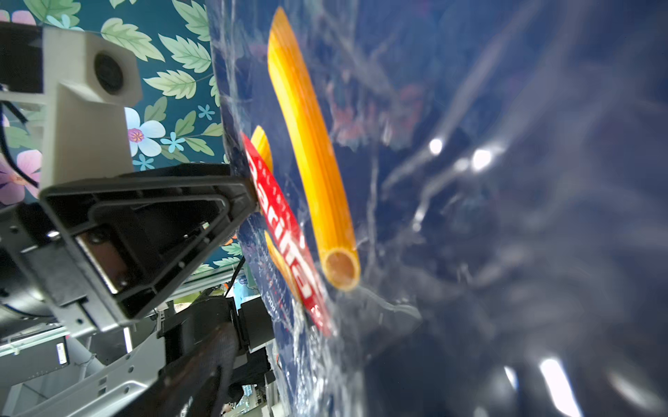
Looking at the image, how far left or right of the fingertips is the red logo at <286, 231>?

Left: 2.1 cm

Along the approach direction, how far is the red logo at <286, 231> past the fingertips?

0.7 cm

